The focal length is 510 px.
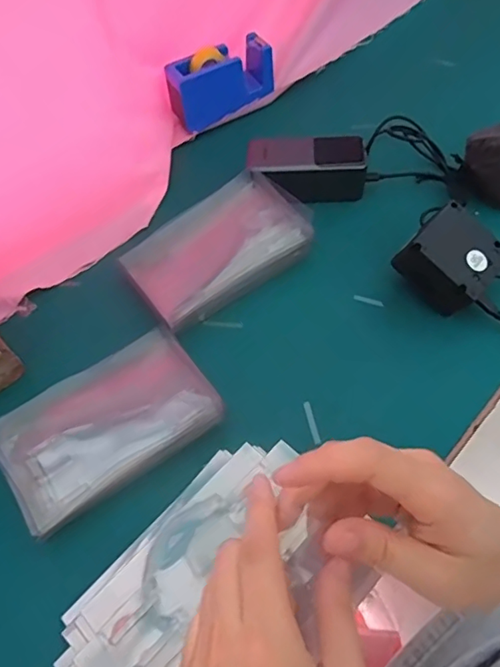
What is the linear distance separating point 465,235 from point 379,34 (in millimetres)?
415

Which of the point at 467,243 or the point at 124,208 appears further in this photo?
the point at 124,208

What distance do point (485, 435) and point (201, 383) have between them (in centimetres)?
79.6

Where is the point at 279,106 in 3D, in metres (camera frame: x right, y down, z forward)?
(0.040, -0.307, 0.696)

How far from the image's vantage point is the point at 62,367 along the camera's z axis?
51.1 cm

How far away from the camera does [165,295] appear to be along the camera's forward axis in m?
0.52

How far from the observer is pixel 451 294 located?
46.9 centimetres

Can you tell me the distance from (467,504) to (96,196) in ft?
1.61

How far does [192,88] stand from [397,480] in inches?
21.34

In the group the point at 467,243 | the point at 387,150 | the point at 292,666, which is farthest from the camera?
the point at 387,150

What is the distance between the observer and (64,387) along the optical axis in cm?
45.0

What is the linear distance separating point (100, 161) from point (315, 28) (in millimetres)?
385

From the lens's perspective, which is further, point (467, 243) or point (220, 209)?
point (220, 209)

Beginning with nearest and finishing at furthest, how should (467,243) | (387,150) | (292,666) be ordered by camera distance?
1. (292,666)
2. (467,243)
3. (387,150)

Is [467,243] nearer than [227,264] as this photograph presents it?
Yes

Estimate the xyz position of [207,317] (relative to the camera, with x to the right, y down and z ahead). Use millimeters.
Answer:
(-43, -16, 511)

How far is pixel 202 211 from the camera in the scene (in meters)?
0.56

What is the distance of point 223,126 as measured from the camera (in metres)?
0.66

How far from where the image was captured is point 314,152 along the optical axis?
560 millimetres

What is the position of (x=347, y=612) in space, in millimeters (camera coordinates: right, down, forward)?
(44, 124, 230)

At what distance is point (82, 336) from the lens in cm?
52.6

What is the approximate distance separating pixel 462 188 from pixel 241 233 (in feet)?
0.82

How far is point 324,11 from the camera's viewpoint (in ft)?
2.42
